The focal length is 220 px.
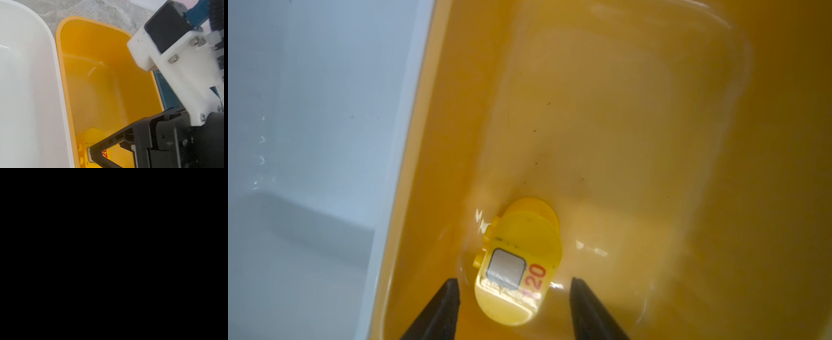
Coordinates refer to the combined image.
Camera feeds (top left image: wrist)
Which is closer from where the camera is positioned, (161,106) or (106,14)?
(161,106)

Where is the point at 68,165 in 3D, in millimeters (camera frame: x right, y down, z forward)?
(-43, 75, 206)

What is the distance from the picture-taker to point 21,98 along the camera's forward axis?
269 mm

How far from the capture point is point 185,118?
0.182 meters

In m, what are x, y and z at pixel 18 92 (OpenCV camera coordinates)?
(-0.123, 0.009, 0.270)

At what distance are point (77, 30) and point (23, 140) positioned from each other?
168 mm

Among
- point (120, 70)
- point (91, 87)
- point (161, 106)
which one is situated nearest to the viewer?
point (161, 106)

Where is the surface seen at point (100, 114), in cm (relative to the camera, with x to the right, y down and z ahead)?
(-2.0, 4.6, 34.9)

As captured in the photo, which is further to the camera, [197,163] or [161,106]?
[161,106]

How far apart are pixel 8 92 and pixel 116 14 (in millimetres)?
316

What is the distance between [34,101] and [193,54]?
0.184 metres

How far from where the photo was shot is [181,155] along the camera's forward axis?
0.546 ft

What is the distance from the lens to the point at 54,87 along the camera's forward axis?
0.246 m

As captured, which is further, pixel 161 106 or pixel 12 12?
pixel 161 106

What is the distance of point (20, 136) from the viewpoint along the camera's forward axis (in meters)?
0.244

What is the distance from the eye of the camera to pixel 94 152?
234mm

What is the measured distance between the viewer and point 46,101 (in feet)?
0.843

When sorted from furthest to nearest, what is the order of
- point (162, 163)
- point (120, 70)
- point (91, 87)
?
point (120, 70) → point (91, 87) → point (162, 163)

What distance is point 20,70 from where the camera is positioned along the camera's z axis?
28.6 cm

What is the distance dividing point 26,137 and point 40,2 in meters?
0.231

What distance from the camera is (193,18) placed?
0.618 ft

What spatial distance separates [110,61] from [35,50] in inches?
5.95

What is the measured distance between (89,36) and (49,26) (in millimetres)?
75
